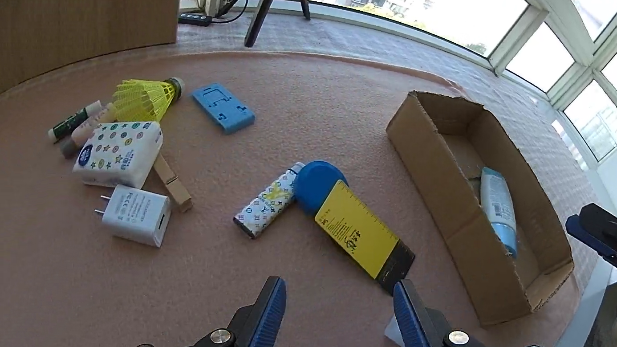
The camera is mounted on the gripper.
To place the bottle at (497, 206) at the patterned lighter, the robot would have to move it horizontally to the left in the image.
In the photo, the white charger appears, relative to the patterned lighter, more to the left.
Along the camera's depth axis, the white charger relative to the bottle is closer.
